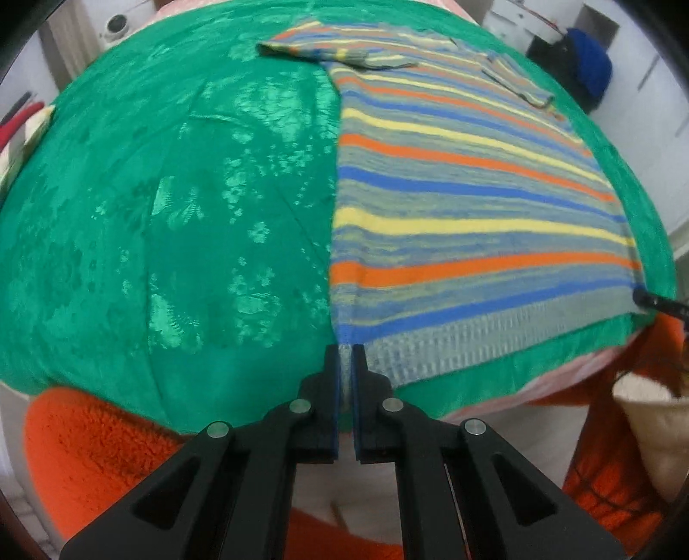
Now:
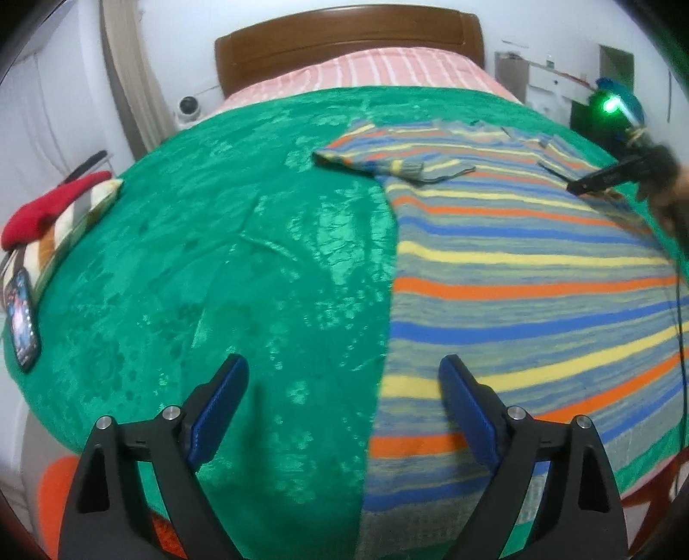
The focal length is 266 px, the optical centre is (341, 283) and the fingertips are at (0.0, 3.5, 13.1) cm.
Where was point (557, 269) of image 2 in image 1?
[490, 149]
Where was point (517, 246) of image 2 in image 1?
[453, 125]
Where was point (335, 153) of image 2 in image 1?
[280, 43]
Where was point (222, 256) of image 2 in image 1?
[174, 134]
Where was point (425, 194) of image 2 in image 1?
[368, 77]
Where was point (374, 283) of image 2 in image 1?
[321, 140]
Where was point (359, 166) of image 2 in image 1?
[305, 53]
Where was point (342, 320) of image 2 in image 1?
[294, 168]
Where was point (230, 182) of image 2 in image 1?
[172, 77]
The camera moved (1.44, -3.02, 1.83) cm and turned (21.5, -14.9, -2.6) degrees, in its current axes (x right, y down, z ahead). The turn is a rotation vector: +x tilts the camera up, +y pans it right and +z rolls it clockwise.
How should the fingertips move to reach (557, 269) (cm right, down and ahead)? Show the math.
Same point in image 1: (490, 149)
Lens distortion: too large to triangulate
Depth ≈ 15.4 cm
Right of the camera ≈ 16.7 cm
Down from the camera ≈ -1.1 cm
From the fingertips = (right, down, depth) - fingertips = (16.7, -1.1, 15.4) - (0.0, 3.5, 13.1) = (16.7, -4.6, 2.3) cm
If I closed now, would that point be between the fingertips? no
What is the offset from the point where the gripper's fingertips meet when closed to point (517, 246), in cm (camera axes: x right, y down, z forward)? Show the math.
Same point in image 1: (453, 125)
Lens distortion: too large to triangulate
Depth ≈ 17.4 cm
Right of the camera ≈ 13.8 cm
Down from the camera ≈ -2.9 cm
From the fingertips = (right, down, depth) - fingertips = (13.8, -2.9, 17.4) - (0.0, 3.5, 13.1) = (13.8, -6.4, 4.3) cm
If I closed now, would that point be between the fingertips? no
